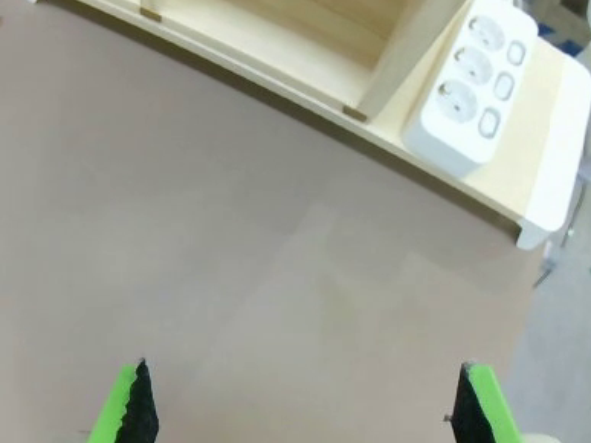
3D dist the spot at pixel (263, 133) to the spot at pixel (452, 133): 16.9 cm
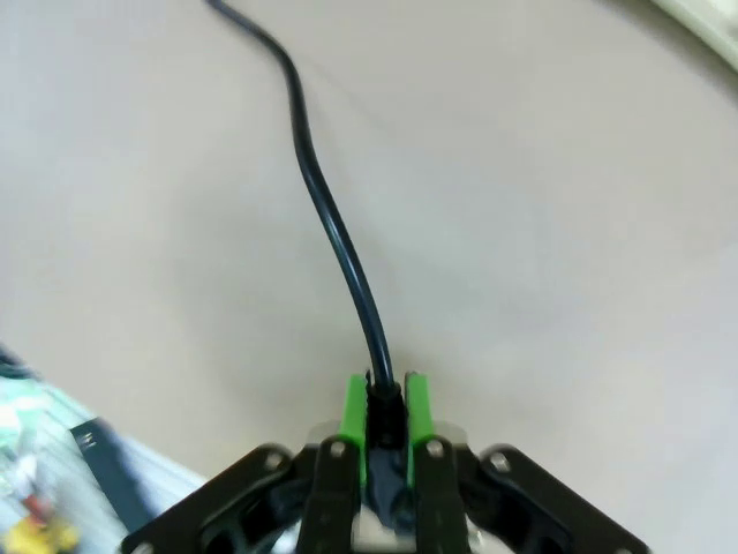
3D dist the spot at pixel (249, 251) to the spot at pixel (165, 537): 17.2 cm
